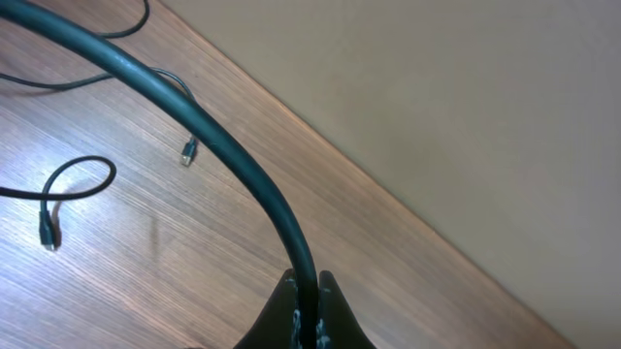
**Which one's further back, the surface at x=107, y=321 or the surface at x=356, y=203? Answer in a sentence.**
Of the surface at x=107, y=321 and the surface at x=356, y=203, the more distant from the viewpoint is the surface at x=356, y=203.

**Measure the surface at x=107, y=321 to the surface at x=356, y=203, straight line. Measure in centimeters. Answer in a sentence.**
Measured point to point, the surface at x=107, y=321 and the surface at x=356, y=203 are 39.4 cm apart.

**Guess how far the surface at x=544, y=260 is from the lens. Measure in centimeters. Tell me briefly.**
The surface at x=544, y=260 is at a depth of 53.3 cm.

**How far off is the surface at x=110, y=331 from whoever took this picture in centimeters? Answer in a sentence.**
The surface at x=110, y=331 appears at a camera distance of 36.1 cm.

**Order the surface at x=437, y=46 and the surface at x=442, y=196 by distance to the camera: which is closest? Answer in a sentence.**
Comparing the surface at x=437, y=46 and the surface at x=442, y=196, the smaller distance from the camera belongs to the surface at x=437, y=46.

**Checking: how far is the surface at x=469, y=18 from my camera right now in centimeters? Answer in a sentence.**
The photo places the surface at x=469, y=18 at a depth of 31.2 cm.

**Between the surface at x=544, y=260 and the surface at x=469, y=18, how far is it in centimeters? Answer in a sentence.**
Going straight from the surface at x=469, y=18 to the surface at x=544, y=260 covers 44.6 cm.

